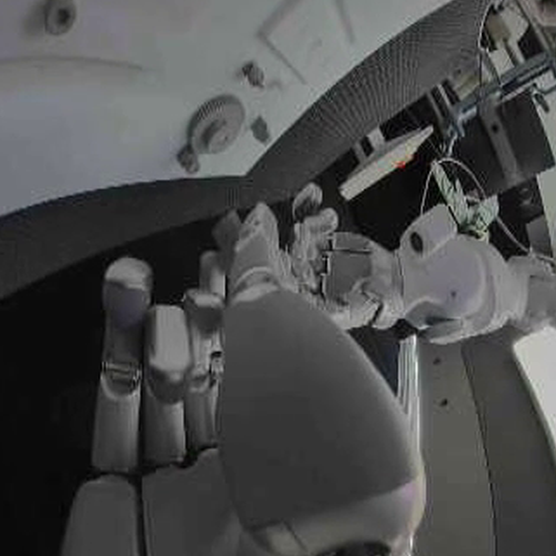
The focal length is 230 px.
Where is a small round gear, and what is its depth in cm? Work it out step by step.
Location: (219, 120)
Edge pixels: (193, 147), (240, 101)
Apparent size = √((240 − 193)² + (147 − 101)²) = 66 px
True size ≈ 5.8 cm
Distance from the camera = focal length × true size ÷ apparent size = 230 × 5.8 ÷ 66 = 20.2 cm
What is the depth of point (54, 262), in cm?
20.1
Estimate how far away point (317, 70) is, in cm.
20.3
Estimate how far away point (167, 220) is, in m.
0.337
